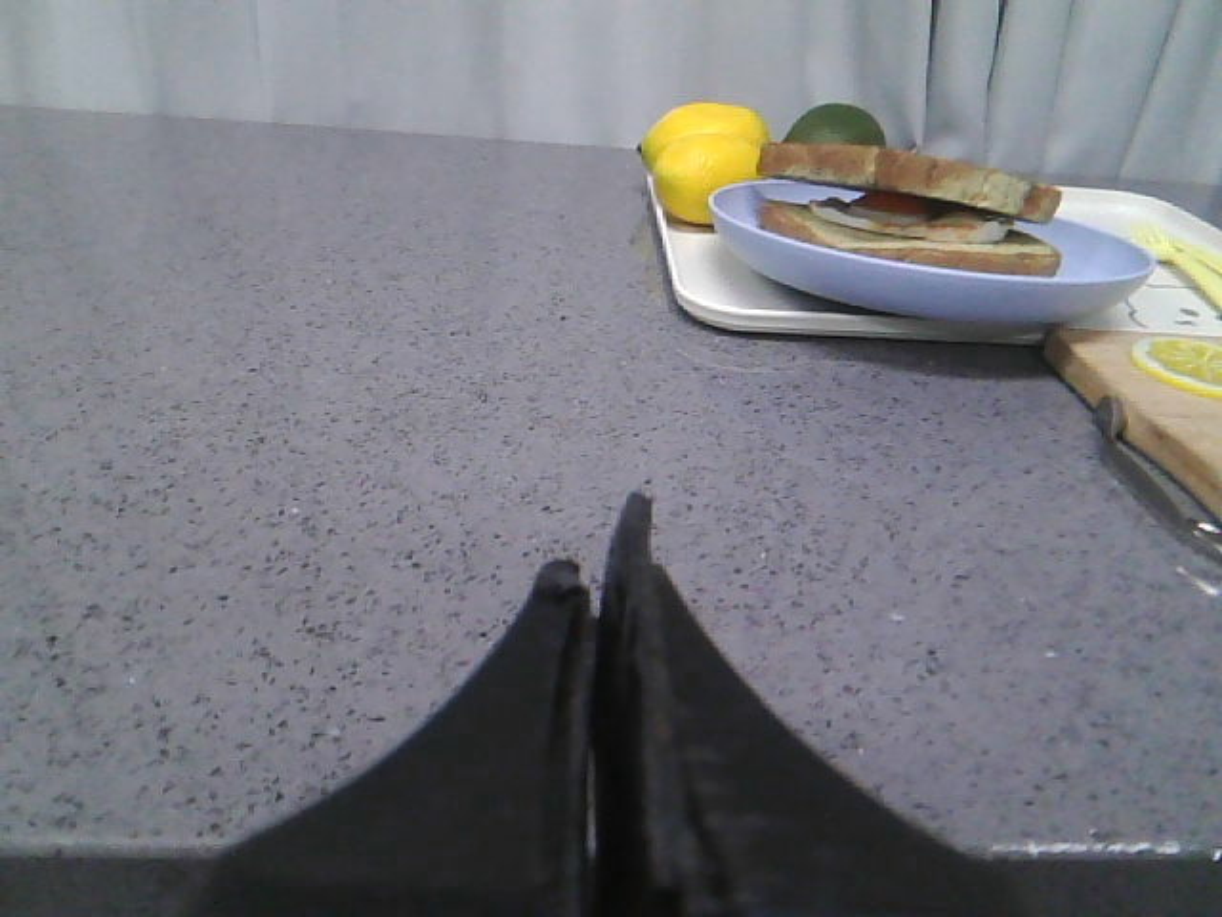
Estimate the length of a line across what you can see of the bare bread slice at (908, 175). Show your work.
Actual size ≈ 15.7 cm
Endpoints: (763, 151), (1059, 200)
Apparent size = √((1059 - 763)² + (200 - 151)²) = 300 px
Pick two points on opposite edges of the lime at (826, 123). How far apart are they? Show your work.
Actual size ≈ 5.4 cm
Endpoints: (797, 122), (879, 125)
Apparent size = √((879 - 797)² + (125 - 122)²) = 82 px
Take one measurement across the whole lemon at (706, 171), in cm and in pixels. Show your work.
Actual size ≈ 5.5 cm
Endpoints: (706, 134), (706, 224)
Apparent size = 224 - 134 = 90 px
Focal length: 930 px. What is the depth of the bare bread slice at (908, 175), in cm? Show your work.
Depth = focal length · actual size / apparent size = 930 · 15.7 / 300 = 48.7 cm
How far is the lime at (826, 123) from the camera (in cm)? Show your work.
Depth = focal length · actual size / apparent size = 930 · 5.4 / 82 = 61.2 cm
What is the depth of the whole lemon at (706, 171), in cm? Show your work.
Depth = focal length · actual size / apparent size = 930 · 5.5 / 90 = 56.8 cm
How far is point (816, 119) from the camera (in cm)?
62.1
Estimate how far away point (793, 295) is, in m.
0.50
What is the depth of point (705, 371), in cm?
42.1
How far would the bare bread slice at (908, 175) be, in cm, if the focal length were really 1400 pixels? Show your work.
Depth = focal length · actual size / apparent size = 1400 · 15.7 / 300 = 73.3 cm
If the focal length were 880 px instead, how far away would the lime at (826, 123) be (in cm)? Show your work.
Depth = focal length · actual size / apparent size = 880 · 5.4 / 82 = 58.0 cm
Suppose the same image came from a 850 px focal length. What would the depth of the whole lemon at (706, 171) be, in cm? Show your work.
Depth = focal length · actual size / apparent size = 850 · 5.5 / 90 = 51.9 cm
